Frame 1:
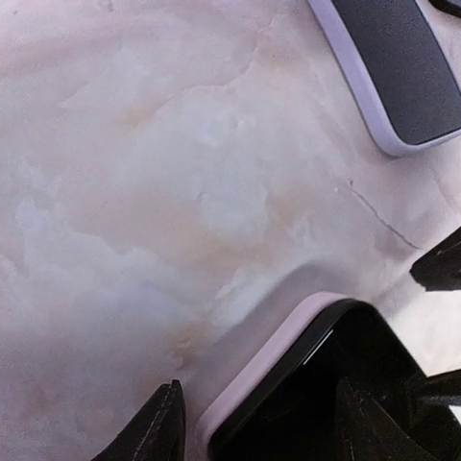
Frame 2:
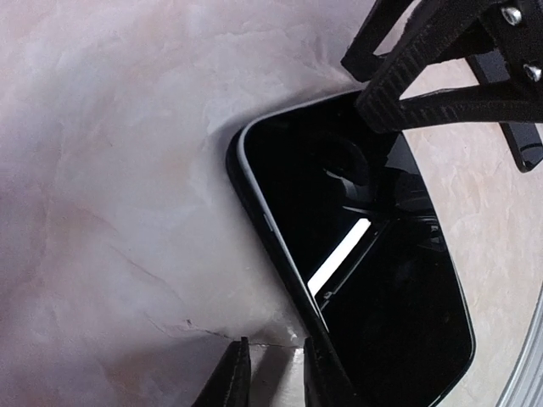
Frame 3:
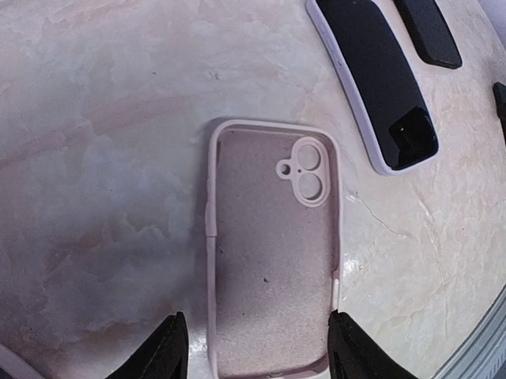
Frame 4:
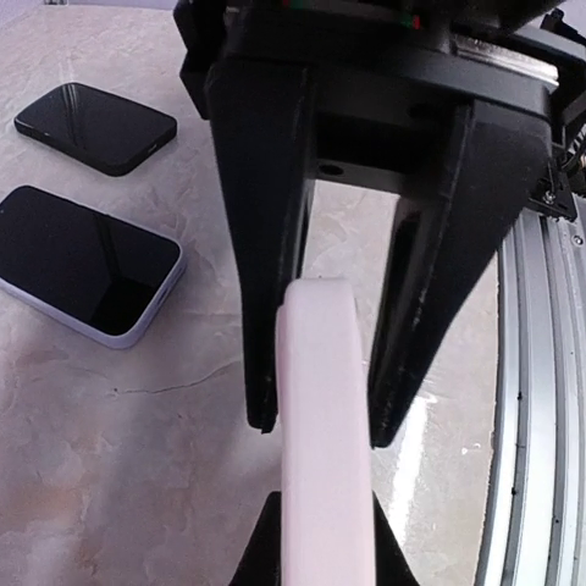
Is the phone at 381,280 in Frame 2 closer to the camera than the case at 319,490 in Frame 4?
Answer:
no
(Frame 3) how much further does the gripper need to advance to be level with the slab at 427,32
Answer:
19.4 centimeters
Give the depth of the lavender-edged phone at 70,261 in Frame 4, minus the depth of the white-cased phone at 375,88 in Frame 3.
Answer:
4.9 centimeters
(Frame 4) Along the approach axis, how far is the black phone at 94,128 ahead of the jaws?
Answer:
26.5 centimeters
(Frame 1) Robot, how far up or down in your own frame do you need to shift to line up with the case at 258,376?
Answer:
0.3 centimeters up
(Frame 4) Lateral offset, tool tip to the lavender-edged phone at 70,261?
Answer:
14.3 centimeters left
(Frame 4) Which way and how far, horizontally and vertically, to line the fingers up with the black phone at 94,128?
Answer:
17.6 centimeters left, 7.5 centimeters up
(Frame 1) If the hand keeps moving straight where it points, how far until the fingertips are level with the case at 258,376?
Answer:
0.7 centimeters
